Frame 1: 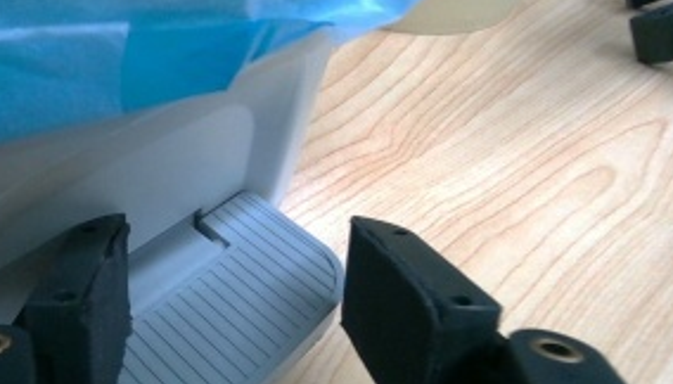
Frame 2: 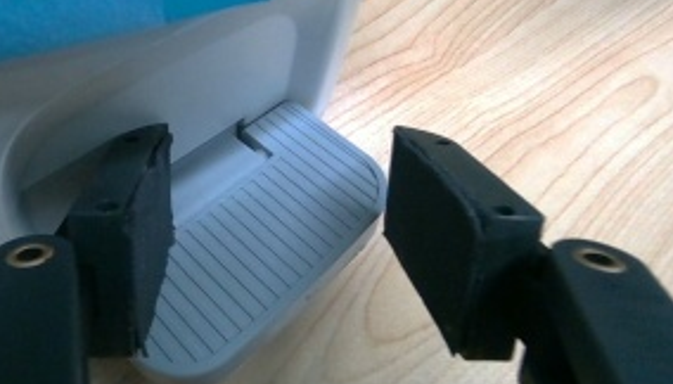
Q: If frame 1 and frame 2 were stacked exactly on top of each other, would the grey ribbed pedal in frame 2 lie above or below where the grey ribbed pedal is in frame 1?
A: above
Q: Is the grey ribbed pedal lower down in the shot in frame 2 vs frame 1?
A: no
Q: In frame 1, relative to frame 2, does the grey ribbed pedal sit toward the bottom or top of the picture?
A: bottom
